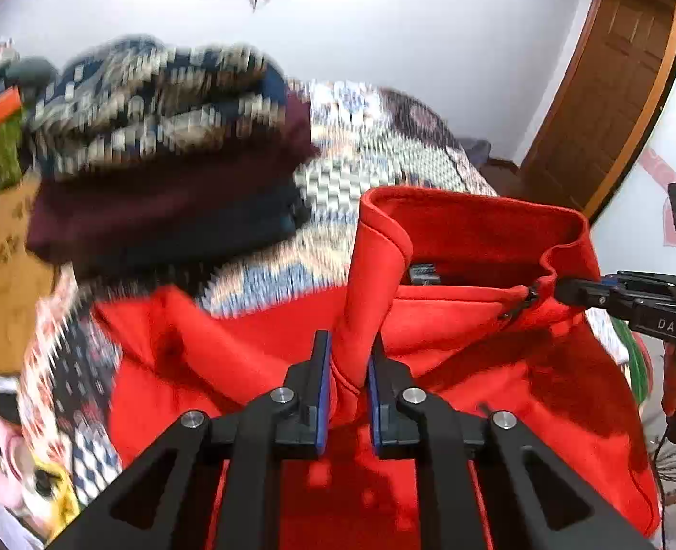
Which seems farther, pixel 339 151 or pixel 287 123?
pixel 339 151

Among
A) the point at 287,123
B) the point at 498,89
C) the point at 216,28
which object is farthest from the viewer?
the point at 498,89

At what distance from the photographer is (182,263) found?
10.67 inches

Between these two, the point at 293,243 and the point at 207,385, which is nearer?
the point at 207,385

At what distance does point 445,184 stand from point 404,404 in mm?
580

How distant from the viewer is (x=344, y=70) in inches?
47.89

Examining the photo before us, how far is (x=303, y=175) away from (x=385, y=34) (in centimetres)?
127.5

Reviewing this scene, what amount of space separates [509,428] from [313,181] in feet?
1.265

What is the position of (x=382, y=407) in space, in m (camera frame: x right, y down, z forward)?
(0.012, 0.036, 0.074)

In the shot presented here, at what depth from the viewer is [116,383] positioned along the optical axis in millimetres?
177

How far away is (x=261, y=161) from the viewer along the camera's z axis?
22.4cm

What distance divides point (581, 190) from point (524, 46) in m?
1.033

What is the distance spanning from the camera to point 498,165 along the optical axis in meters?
1.980

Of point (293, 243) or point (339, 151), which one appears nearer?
point (293, 243)

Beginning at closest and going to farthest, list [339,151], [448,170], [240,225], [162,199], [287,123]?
[162,199], [287,123], [240,225], [339,151], [448,170]

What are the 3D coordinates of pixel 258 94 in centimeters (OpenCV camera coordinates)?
(-5.9, -12.8, 17.6)

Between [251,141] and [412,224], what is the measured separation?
13.6 centimetres

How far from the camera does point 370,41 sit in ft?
3.621

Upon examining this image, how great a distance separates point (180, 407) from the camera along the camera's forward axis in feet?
0.623

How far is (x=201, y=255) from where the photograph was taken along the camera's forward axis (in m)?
0.271

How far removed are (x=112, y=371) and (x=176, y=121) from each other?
8.35 inches

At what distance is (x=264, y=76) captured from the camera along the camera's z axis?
6.63 inches

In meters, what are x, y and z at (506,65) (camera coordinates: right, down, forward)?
(1.058, -1.319, 1.269)
